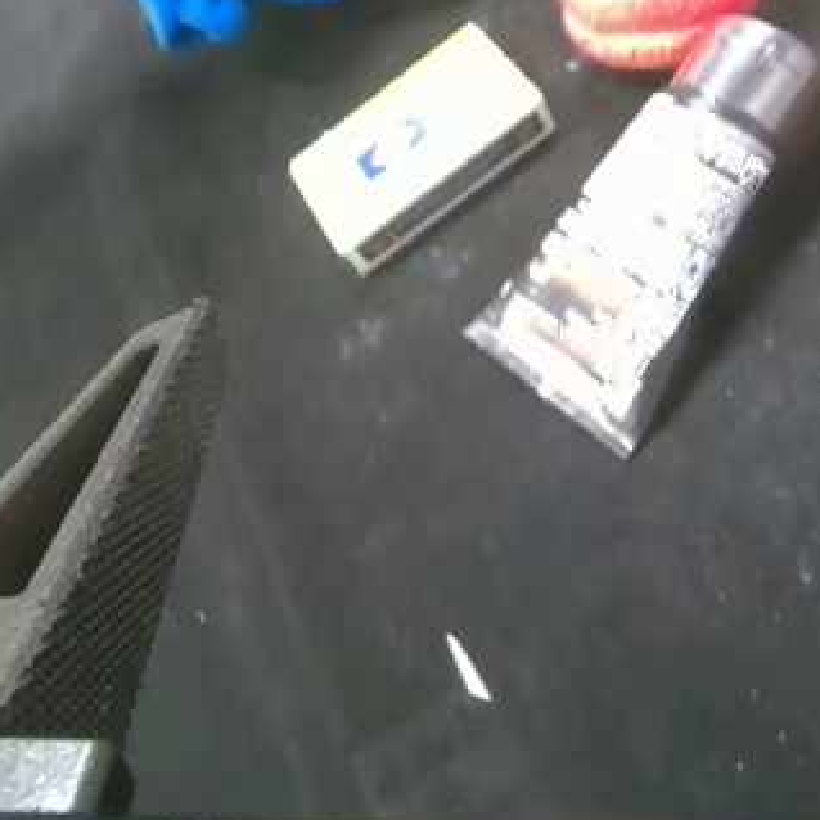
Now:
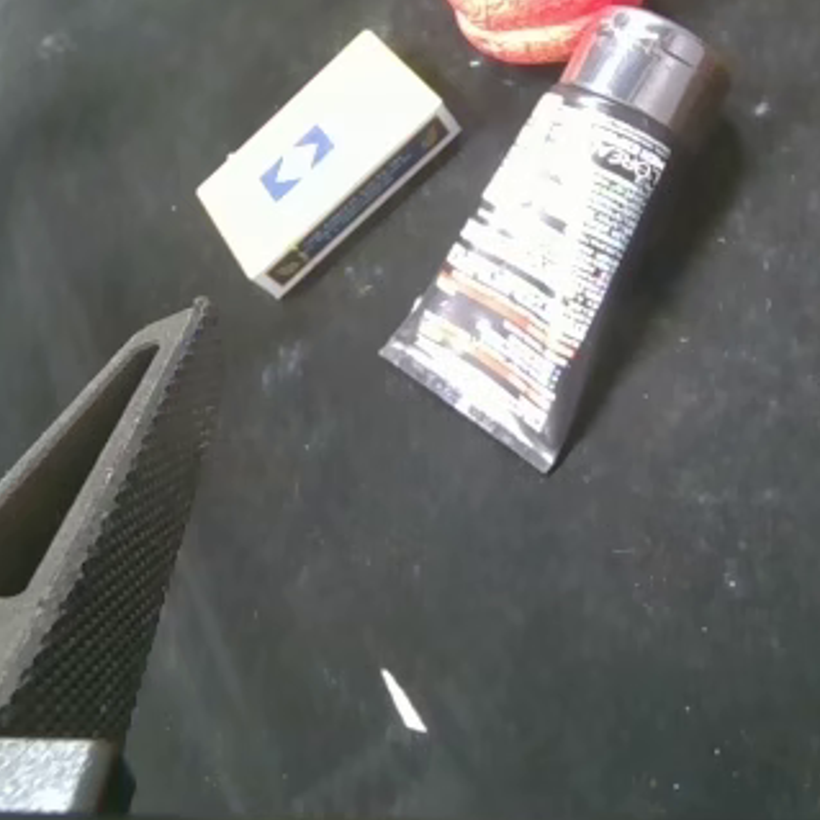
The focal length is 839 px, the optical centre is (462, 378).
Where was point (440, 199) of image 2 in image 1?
[531, 192]
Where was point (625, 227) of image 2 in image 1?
[726, 227]
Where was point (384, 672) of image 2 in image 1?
[450, 637]
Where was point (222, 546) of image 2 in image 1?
[292, 506]
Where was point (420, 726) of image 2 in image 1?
[484, 693]
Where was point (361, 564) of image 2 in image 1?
[432, 533]
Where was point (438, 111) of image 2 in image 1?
[537, 107]
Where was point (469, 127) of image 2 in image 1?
[564, 126]
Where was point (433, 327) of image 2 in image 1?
[520, 312]
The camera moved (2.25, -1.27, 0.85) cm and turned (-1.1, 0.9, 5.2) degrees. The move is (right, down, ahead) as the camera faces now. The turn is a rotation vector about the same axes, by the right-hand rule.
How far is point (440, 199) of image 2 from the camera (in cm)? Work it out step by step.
Match in image 1: (531, 192)
Lens distortion: small
With the camera's turn undone = (531, 192) rotated by (1.1, -0.9, -5.2) degrees = (500, 170)
Shift in x = 500 - 440 = 60 px
Pixels from centre = 500 - 462 = 38 px
Depth = (focal length * move right - pixels from centre * move ahead) / shift = (839 * 2.25 - 38 * 0.85) / 60 = (1887.75 - 32.3) / 60 = 1855.45 / 60 = 30.9 cm
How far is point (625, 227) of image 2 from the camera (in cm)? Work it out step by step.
Match in image 1: (726, 227)
Lens distortion: small
With the camera's turn undone = (726, 227) rotated by (1.1, -0.9, -5.2) degrees = (697, 188)
Shift in x = 697 - 625 = 72 px
Pixels from centre = 697 - 462 = 235 px
Depth = (focal length * move right - pixels from centre * move ahead) / shift = (839 * 2.25 - 235 * 0.85) / 72 = (1887.75 - 199.75) / 72 = 1688 / 72 = 23.4 cm
